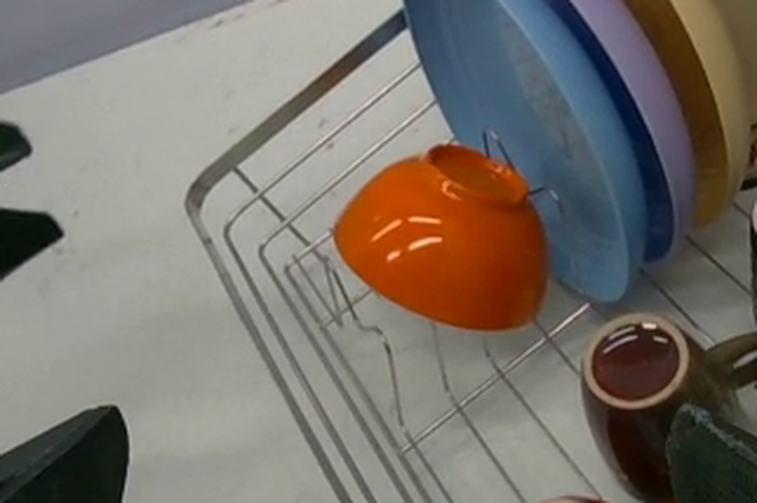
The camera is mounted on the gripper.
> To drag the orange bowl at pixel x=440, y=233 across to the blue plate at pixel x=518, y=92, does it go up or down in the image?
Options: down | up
up
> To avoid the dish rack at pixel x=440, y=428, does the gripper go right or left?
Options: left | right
left
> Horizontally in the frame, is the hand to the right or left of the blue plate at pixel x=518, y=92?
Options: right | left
left
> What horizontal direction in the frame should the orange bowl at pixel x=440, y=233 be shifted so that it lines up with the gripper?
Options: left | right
left
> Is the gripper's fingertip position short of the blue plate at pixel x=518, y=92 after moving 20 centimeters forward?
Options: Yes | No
Yes
